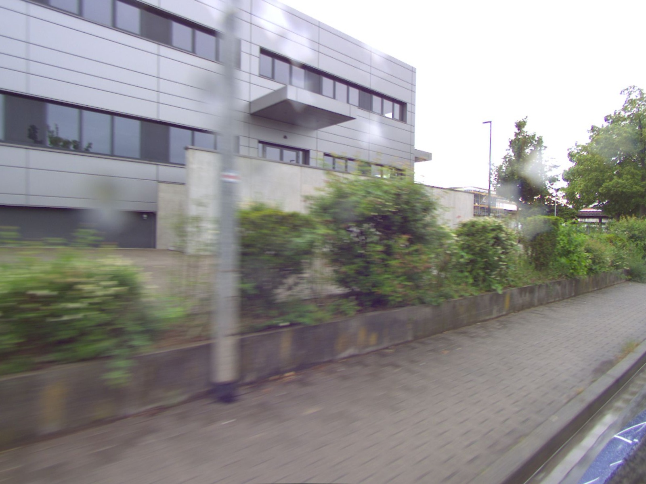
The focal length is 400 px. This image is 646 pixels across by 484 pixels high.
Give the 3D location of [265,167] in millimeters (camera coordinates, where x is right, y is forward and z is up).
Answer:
(-2133, 14539, 2633)

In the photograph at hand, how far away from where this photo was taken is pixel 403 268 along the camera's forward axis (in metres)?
5.60

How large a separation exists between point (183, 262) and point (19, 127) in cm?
1231

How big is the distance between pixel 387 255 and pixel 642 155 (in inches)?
1320

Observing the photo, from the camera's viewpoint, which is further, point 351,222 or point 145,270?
point 351,222

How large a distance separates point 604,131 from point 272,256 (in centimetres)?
3406

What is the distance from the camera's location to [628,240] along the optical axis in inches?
538

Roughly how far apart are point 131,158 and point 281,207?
12.3 m

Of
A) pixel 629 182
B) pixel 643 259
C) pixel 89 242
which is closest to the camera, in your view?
pixel 89 242

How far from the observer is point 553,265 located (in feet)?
31.7

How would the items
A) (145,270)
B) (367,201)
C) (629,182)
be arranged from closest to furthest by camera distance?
1. (145,270)
2. (367,201)
3. (629,182)

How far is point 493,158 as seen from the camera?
17.9 m

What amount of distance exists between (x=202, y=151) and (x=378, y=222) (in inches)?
374

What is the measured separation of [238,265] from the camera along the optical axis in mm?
3700

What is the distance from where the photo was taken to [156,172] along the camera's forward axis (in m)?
14.6

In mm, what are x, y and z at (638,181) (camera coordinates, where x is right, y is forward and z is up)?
(20951, 27617, 3893)

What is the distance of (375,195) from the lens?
4679 mm

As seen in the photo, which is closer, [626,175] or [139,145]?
[139,145]

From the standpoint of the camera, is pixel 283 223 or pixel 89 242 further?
pixel 283 223

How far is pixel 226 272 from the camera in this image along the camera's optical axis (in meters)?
3.77

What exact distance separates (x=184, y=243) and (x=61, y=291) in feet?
3.53

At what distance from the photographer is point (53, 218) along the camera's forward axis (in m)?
12.6

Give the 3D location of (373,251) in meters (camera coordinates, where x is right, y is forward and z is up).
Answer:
(0.65, 5.21, -0.12)
